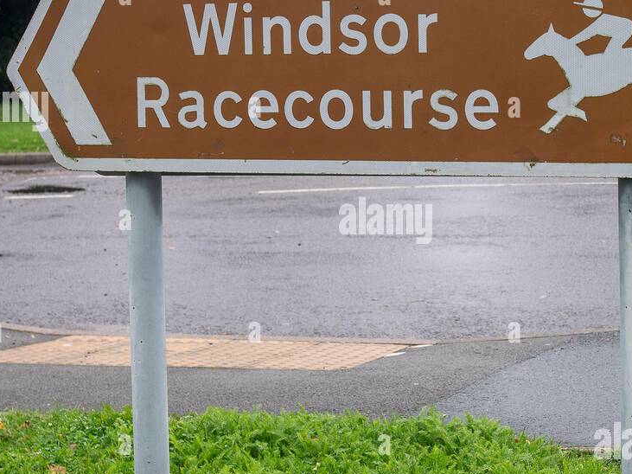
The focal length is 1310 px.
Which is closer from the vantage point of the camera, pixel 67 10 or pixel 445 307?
pixel 67 10

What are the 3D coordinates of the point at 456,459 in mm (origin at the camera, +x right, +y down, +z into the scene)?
(522, 825, 4820)

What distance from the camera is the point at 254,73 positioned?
372 cm

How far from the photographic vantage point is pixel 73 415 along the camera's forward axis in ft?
18.4

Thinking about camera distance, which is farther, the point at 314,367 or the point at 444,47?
the point at 314,367

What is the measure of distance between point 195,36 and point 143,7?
0.19m

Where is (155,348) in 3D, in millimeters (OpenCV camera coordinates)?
(-482, 334, 3955)

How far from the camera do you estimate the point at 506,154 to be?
349 centimetres

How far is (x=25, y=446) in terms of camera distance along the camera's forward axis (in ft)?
17.2

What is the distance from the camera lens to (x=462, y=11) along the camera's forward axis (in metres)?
3.53

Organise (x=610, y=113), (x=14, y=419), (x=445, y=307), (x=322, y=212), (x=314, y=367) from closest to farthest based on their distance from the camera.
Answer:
1. (x=610, y=113)
2. (x=14, y=419)
3. (x=314, y=367)
4. (x=445, y=307)
5. (x=322, y=212)

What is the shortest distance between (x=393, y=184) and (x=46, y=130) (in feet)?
36.0

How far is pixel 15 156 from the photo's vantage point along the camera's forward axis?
18236 mm

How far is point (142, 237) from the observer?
12.9ft

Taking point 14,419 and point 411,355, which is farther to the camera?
point 411,355

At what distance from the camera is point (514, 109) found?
3486 millimetres

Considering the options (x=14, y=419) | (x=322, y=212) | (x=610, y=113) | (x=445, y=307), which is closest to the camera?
(x=610, y=113)

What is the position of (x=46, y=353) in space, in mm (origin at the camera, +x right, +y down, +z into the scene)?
(-1515, 655, 7447)

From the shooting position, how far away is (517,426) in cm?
553

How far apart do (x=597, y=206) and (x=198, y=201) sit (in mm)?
4130

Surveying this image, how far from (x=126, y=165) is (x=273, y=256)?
6576 mm

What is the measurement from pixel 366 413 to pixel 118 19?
8.26 feet

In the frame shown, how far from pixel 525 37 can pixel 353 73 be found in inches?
19.1
